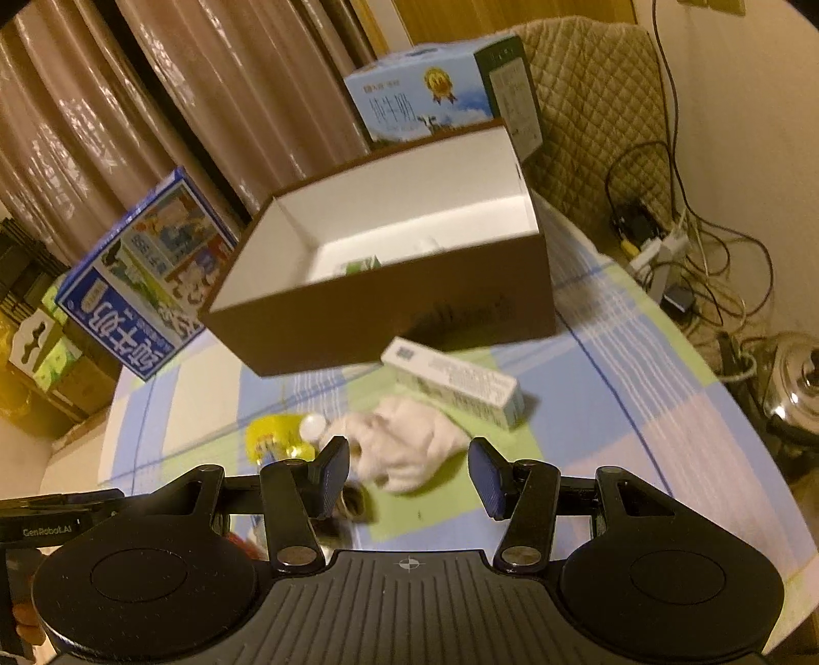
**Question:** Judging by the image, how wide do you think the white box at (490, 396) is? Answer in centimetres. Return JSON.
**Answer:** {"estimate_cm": 3.9}

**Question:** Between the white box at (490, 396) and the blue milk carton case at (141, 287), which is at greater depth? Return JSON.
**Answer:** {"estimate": "blue milk carton case"}

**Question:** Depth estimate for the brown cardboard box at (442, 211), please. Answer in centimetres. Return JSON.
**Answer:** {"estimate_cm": 50.7}

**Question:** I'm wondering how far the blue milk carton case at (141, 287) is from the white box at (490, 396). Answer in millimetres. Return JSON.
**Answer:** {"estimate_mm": 511}

